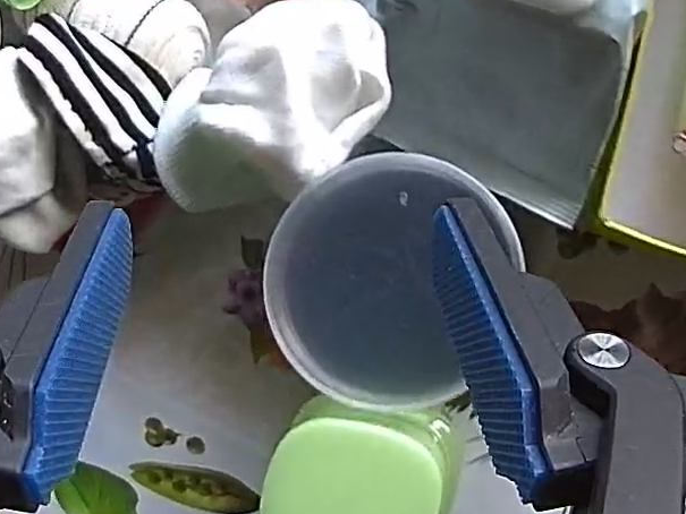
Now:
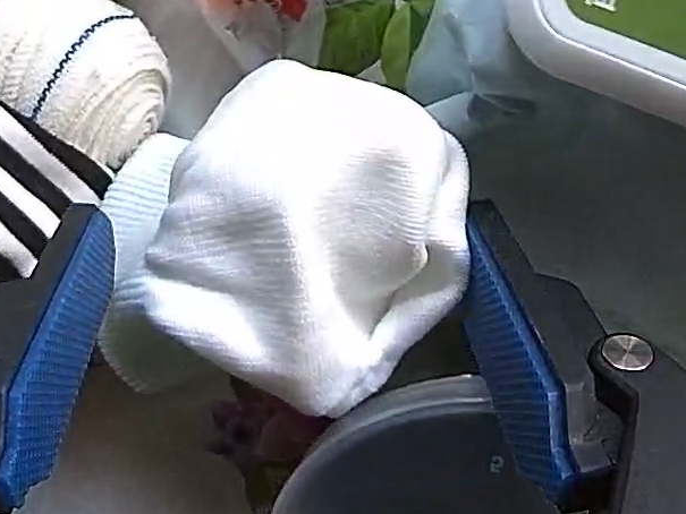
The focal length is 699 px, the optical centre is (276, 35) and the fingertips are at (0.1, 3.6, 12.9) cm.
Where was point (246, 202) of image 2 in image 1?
[260, 50]
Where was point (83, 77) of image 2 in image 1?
[154, 28]
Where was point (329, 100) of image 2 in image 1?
[304, 7]
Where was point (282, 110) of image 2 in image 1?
[277, 14]
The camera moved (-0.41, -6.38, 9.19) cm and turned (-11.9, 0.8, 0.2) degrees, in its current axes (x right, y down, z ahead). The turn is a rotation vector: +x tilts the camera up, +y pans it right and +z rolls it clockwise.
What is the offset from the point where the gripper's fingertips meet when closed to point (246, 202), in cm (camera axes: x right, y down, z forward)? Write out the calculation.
In image 1: (260, 50)
Lens distortion: small
With the camera's turn undone = (260, 50) rotated by (11.9, -0.8, -0.2) degrees = (250, -97)
Disparity in y = -97 - 202 = -299 px
Pixels from centre = -97 - 35 = -132 px
Depth = (focal length · move down - pixels from centre · move ahead) / disparity = (699 · (-6.38) - (-132) · 9.19) / (-299) = (-4459.62 - (-1213.08)) / (-299) = -3246.54 / (-299) = 10.9 cm
Right of the camera = (x - centre x) · depth / focal length = (246 - 276) · 10.9 / 699 = -0.5 cm
Down from the camera = (y - centre y) · depth / focal length = (202 - 35) · 10.9 / 699 = 2.6 cm
From the fingertips = (right, down, depth) - fingertips = (-0.5, 2.6, 10.9) - (0.1, 3.6, 12.9) = (-0.6, -1.0, -2.0) cm
Would closing now pinch that exact spot? maybe
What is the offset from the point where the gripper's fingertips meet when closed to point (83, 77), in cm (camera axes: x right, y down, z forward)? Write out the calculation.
In image 1: (154, 28)
Lens distortion: small
With the camera's turn undone = (154, 28) rotated by (11.9, -0.8, -0.2) degrees = (141, -119)
Disparity in y = -119 - 77 = -196 px
Pixels from centre = -119 - 35 = -154 px
Depth = (focal length · move down - pixels from centre · move ahead) / disparity = (699 · (-6.38) - (-154) · 9.19) / (-196) = (-4459.62 - (-1415.26)) / (-196) = -3044.36 / (-196) = 15.5 cm
Right of the camera = (x - centre x) · depth / focal length = (83 - 276) · 15.5 / 699 = -4.3 cm
Down from the camera = (y - centre y) · depth / focal length = (77 - 35) · 15.5 / 699 = 0.9 cm
From the fingertips = (right, down, depth) - fingertips = (-4.3, 0.9, 15.5) - (0.1, 3.6, 12.9) = (-4.4, -2.7, 2.6) cm
Would closing now pinch that exact spot? no
